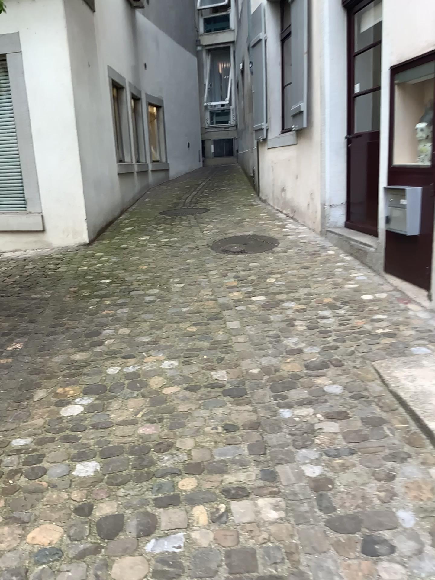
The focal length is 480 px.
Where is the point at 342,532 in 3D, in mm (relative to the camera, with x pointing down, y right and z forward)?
(858, 433, 1666)

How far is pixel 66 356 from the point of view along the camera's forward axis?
9.64 feet

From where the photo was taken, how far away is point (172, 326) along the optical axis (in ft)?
10.7

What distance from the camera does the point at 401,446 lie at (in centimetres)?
203

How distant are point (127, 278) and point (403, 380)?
2570 mm

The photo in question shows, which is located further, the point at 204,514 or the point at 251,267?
the point at 251,267

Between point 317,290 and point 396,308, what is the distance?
63 centimetres

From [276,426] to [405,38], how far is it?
262 centimetres

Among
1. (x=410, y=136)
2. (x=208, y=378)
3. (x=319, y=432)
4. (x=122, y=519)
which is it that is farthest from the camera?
(x=410, y=136)

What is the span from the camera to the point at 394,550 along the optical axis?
62.6 inches

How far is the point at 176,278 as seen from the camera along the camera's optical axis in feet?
13.6

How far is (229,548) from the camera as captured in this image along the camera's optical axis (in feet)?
5.31

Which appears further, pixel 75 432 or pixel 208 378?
pixel 208 378

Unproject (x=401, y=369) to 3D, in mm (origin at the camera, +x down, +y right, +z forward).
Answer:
(444, 956, 2502)

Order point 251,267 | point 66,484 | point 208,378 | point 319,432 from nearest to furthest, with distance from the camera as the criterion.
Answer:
point 66,484
point 319,432
point 208,378
point 251,267

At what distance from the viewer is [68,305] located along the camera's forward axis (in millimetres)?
3723

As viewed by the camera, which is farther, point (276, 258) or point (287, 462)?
point (276, 258)

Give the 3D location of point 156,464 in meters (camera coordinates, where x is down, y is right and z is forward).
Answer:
(0.75, -0.25, 2.00)

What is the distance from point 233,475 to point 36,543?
0.75 m

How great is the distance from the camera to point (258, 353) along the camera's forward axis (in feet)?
9.30

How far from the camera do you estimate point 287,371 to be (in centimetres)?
263

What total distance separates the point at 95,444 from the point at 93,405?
309 mm

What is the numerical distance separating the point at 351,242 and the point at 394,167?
1351 millimetres
